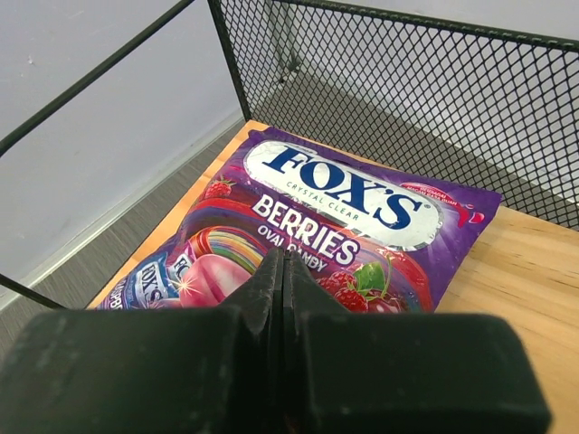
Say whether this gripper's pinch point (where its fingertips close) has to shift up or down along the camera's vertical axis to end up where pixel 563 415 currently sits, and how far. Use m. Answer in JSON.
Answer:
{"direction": "down", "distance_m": 0.053}

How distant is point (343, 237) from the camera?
0.144 metres

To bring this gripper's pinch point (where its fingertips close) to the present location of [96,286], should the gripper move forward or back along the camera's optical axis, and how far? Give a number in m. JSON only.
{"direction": "forward", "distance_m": 0.225}

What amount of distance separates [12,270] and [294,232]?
421mm

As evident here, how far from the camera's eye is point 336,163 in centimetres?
17.1

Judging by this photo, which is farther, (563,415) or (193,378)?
(563,415)

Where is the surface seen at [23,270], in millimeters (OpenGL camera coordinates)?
(-310, -63, -406)

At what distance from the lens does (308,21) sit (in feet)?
1.596

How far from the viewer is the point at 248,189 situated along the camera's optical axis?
0.162m

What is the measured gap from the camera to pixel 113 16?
1.175 ft

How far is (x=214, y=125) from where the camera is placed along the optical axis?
19.06 inches

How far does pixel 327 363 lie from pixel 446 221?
13.2 cm

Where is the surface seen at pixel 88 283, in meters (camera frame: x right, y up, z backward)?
(-0.218, -0.072, -0.377)

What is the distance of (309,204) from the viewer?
0.506 ft

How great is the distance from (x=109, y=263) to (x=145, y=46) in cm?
24.6

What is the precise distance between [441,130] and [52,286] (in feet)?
1.558

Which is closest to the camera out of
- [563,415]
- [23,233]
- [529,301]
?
[563,415]

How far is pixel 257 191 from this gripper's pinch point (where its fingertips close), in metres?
0.034

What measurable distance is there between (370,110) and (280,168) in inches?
12.87

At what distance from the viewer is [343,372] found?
0.030 m

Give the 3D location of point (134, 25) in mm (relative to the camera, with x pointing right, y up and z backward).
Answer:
(-168, 205, -376)

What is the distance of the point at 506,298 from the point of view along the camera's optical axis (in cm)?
14.8

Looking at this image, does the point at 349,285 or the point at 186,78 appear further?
the point at 186,78

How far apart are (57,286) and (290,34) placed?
17.33 inches

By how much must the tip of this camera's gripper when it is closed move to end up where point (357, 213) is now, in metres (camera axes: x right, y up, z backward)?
(0.031, 0.019, 0.000)

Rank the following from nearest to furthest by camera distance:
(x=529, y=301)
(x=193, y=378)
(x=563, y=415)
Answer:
(x=193, y=378)
(x=563, y=415)
(x=529, y=301)

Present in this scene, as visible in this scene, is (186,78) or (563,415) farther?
(186,78)
